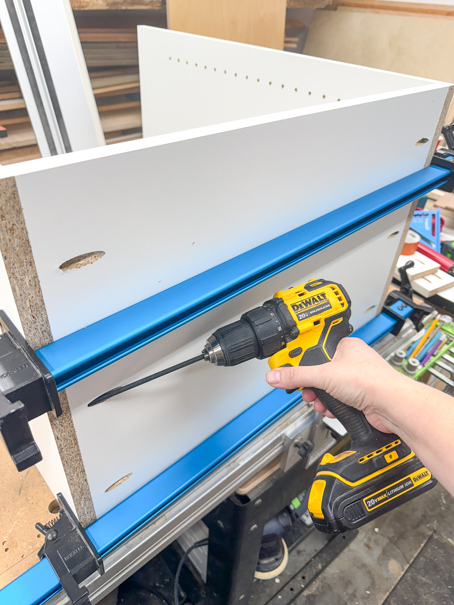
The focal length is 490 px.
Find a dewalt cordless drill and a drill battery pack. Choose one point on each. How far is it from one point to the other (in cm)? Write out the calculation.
Dewalt cordless drill: pixel (316, 345), depth: about 41.2 cm
Drill battery pack: pixel (365, 486), depth: about 41.7 cm
Difference across the image: about 12.7 cm
Depth difference = 41.7 - 41.2 = 0.5 cm
Straight-line distance = sqrt(difference across the image^2 + depth difference^2) = sqrt(12.7^2 + 0.5^2) = 12.7 cm
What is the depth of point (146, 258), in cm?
32.3
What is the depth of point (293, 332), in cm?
38.8
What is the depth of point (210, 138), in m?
0.307
